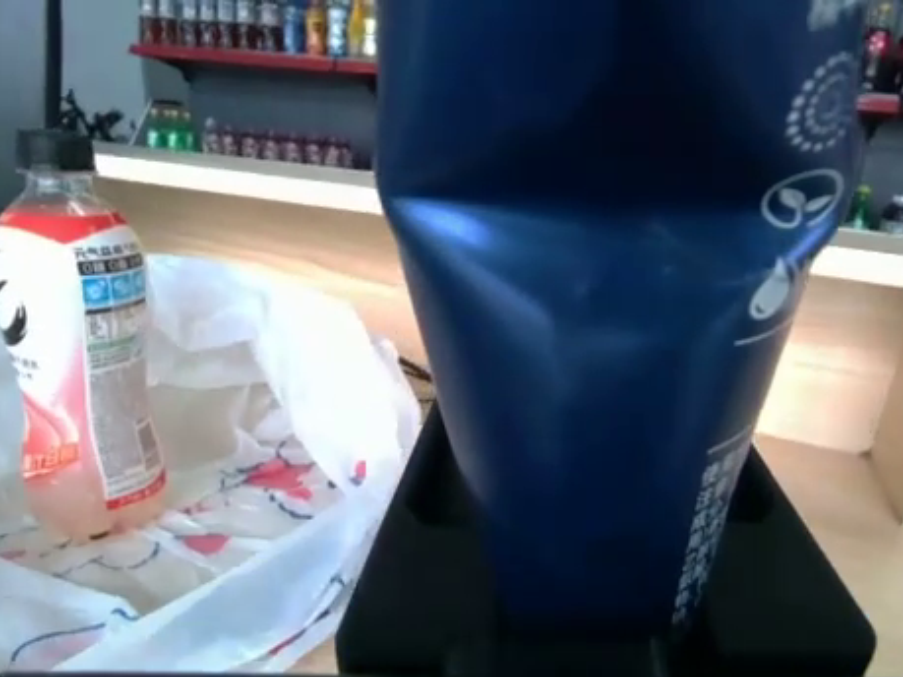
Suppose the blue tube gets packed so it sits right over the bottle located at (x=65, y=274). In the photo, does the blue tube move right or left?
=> left
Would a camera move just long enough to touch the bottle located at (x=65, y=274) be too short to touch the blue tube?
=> no
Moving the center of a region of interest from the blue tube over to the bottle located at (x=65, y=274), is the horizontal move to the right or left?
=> left
